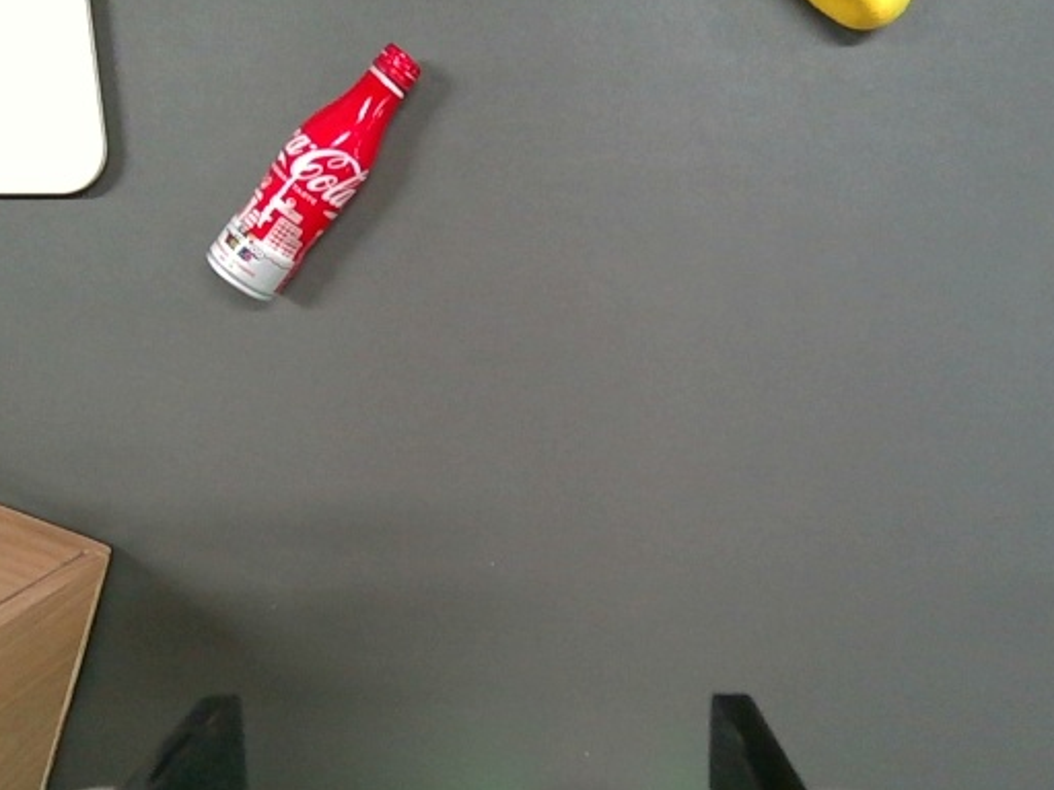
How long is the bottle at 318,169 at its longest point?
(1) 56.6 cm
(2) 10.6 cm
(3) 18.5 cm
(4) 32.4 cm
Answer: (3) 18.5 cm
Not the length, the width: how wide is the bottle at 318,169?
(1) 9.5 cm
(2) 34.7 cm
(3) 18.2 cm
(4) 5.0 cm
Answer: (4) 5.0 cm
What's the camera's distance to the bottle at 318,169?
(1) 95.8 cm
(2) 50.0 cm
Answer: (2) 50.0 cm
